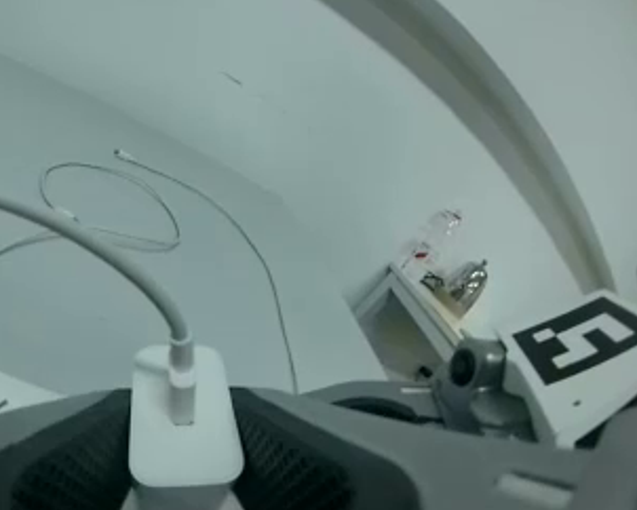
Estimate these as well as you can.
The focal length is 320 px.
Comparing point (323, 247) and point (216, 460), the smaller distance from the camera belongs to point (216, 460).
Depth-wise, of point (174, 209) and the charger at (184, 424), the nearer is the charger at (184, 424).
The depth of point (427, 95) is 107.1 cm.
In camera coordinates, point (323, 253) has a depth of 122.3 cm.
